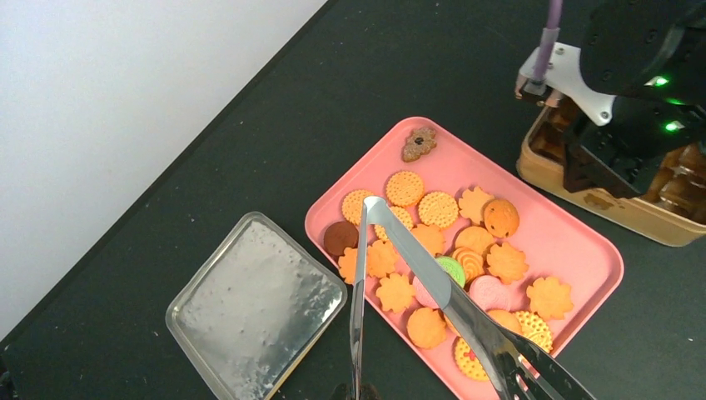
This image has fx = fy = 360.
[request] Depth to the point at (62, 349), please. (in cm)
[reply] ~49.7 cm
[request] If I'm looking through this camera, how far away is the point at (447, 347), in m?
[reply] ~0.372 m
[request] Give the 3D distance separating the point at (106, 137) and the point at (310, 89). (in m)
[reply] ~0.299 m
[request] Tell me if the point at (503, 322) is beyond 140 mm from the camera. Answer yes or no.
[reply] yes
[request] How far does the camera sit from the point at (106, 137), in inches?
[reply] ~19.8 in
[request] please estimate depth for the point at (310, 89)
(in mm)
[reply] ~568 mm
